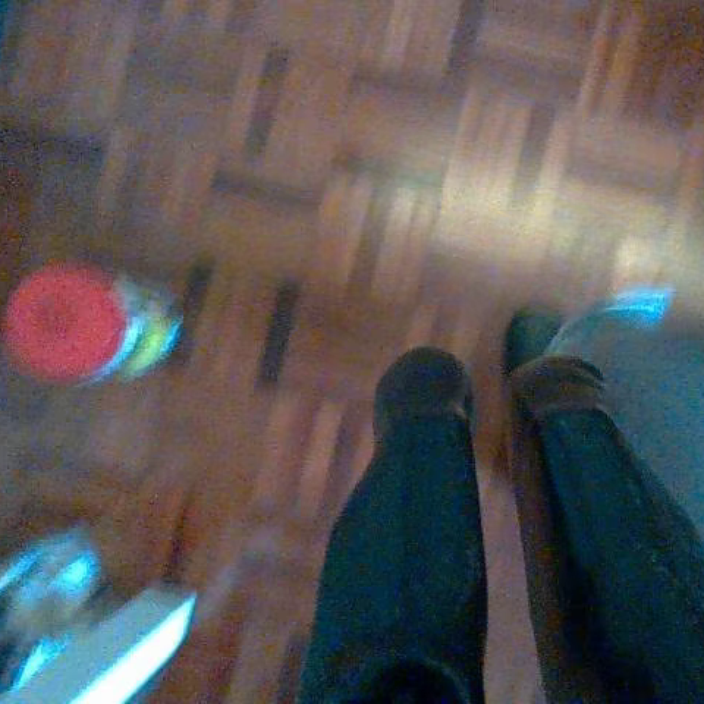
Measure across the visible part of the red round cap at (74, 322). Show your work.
Actual size ≈ 10.0 cm
Edges: (5, 322), (126, 322)
Apparent size = 126 − 5 = 121 px
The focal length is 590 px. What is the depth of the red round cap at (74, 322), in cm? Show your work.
Distance = focal length × actual size ÷ apparent size = 590 × 10.0 ÷ 121 = 48.8 cm
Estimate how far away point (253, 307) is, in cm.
63.6
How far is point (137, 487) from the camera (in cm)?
64.2
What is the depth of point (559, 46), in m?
0.643
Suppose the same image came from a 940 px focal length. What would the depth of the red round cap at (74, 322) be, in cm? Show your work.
Distance = focal length × actual size ÷ apparent size = 940 × 10.0 ÷ 121 = 77.7 cm
